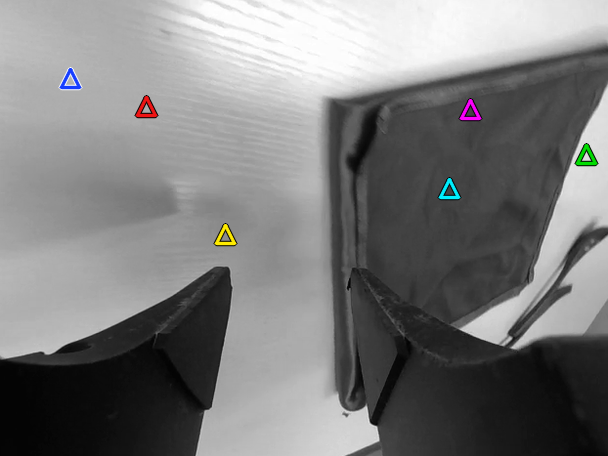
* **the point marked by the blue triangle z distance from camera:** 0.128 m
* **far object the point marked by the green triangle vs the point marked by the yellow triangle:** the point marked by the green triangle
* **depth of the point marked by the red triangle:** 0.143 m
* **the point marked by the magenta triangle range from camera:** 0.224 m
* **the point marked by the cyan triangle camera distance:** 0.256 m
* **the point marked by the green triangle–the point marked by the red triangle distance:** 0.369 m
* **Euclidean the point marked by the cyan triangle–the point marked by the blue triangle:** 0.219 m
